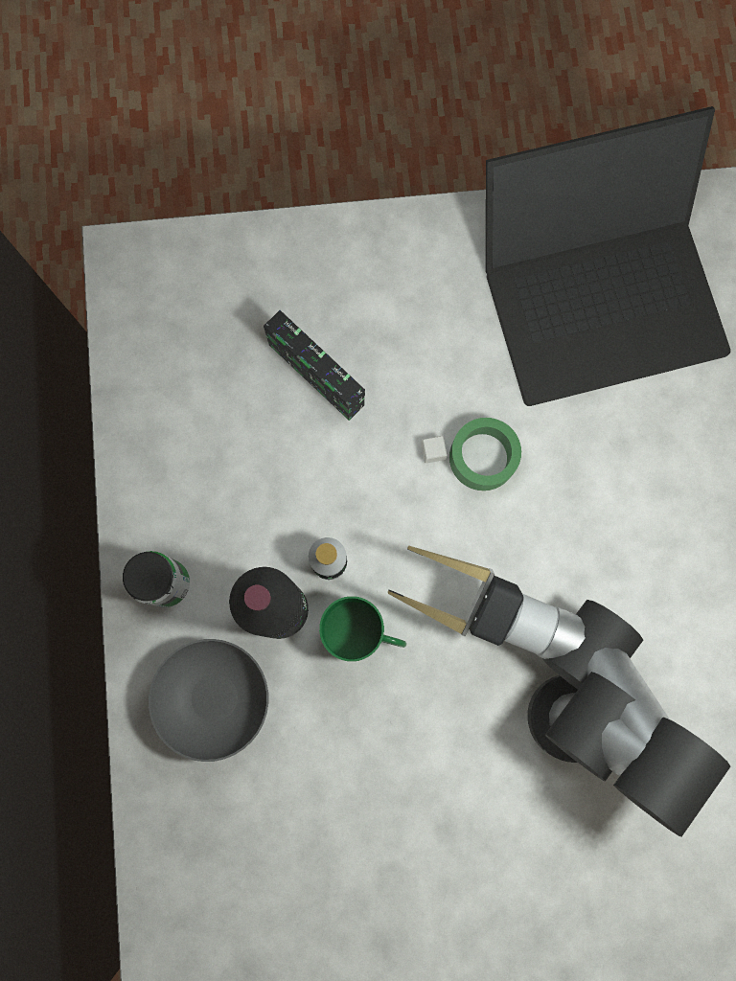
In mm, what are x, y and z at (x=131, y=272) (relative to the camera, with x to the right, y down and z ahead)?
(-383, -354, 1505)

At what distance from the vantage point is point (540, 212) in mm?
1419

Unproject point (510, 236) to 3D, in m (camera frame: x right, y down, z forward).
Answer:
(0.221, -0.396, 1.443)

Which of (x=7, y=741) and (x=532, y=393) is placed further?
(x=532, y=393)

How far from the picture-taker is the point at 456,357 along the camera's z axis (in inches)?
58.40

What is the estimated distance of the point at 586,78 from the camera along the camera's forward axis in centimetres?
234.7

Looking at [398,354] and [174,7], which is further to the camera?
[174,7]

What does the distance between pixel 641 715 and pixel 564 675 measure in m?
0.152

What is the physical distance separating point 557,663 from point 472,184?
4.711ft

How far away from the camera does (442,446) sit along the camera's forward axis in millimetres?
1424

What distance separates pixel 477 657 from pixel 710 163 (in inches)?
61.42

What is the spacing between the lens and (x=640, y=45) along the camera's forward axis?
2364mm

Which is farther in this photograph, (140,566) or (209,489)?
(209,489)

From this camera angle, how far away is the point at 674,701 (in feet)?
4.568

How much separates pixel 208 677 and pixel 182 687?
0.040 m

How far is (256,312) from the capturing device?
1.494m

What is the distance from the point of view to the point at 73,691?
167.2cm

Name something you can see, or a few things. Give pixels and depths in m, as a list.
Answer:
- cube [433, 449]: 1.423 m
- laptop [601, 258]: 1.501 m
